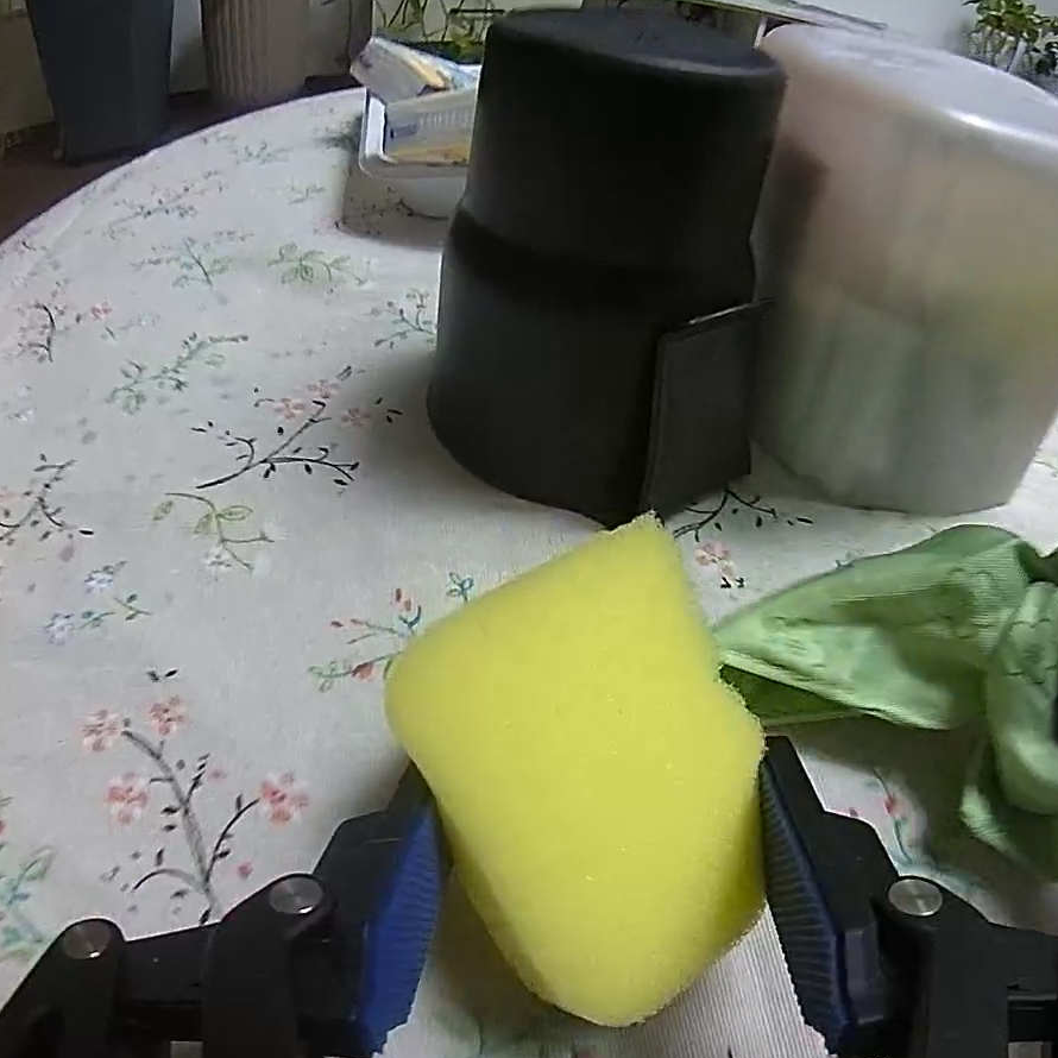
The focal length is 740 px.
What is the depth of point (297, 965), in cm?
6.6
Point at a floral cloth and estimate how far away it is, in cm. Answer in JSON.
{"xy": [95, 578], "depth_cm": 15.3}
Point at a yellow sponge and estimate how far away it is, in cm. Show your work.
Position in the image: (584, 750)
Edges: (453, 855), (751, 716)
Size in pixels = √((751 − 453)² + (855 − 716)²) = 329 px
Real size ≈ 4.9 cm
Depth = focal length × real size ÷ size in pixels = 740 × 4.9 ÷ 329 = 11.0 cm
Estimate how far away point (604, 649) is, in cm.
10.7
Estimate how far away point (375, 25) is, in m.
1.31
